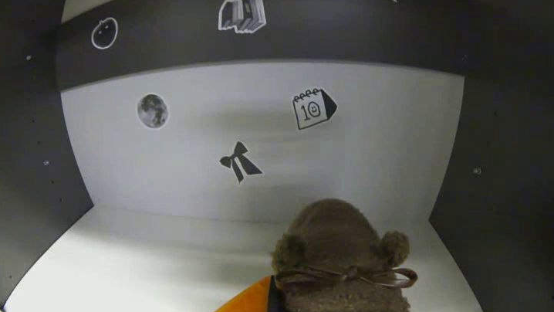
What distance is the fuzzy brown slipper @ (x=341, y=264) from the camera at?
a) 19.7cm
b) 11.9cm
b
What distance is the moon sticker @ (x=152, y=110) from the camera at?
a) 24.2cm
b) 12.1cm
a
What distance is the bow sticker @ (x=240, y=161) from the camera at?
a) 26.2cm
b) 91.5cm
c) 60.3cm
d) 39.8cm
a
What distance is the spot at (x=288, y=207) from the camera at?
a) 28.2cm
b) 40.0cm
a
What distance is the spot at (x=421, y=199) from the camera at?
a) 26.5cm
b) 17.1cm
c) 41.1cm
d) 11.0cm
a
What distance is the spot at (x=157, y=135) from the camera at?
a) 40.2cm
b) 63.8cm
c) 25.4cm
c
